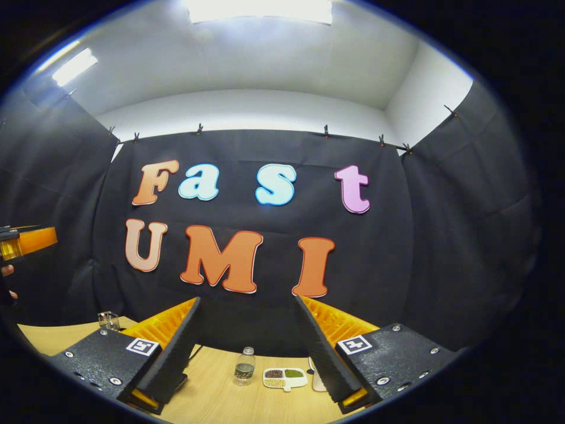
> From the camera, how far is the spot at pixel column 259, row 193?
Around 87.0 cm.
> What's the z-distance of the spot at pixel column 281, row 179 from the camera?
Around 90.0 cm.
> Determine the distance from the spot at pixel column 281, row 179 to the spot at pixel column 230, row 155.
Around 31.9 cm.
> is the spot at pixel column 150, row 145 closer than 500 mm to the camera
No.
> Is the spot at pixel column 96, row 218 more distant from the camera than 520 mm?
Yes.
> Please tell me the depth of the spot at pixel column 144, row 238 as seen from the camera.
Around 72.8 cm.
